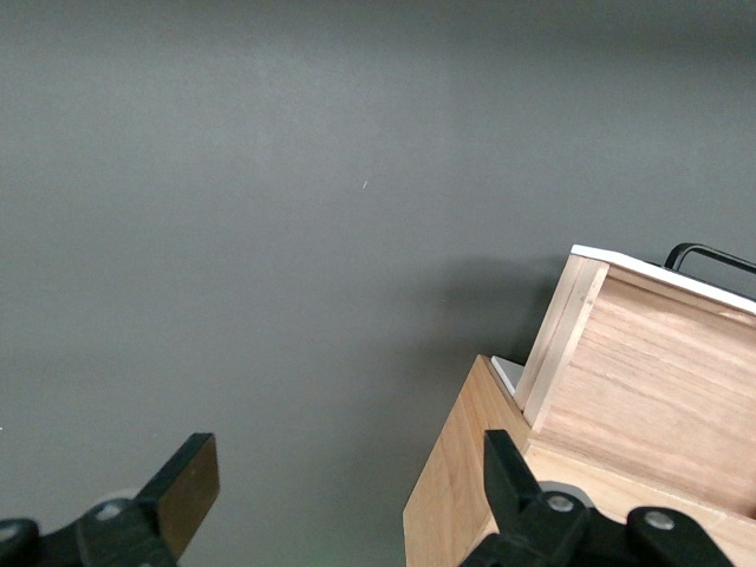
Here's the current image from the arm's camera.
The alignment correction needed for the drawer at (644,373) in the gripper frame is 277 millimeters right and 50 millimeters down.
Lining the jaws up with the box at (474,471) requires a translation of 104 millimeters right and 151 millimeters down.
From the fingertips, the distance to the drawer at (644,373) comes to 408 millimeters.
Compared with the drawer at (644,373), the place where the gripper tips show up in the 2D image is lower.
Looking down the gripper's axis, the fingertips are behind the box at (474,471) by 290 millimeters.
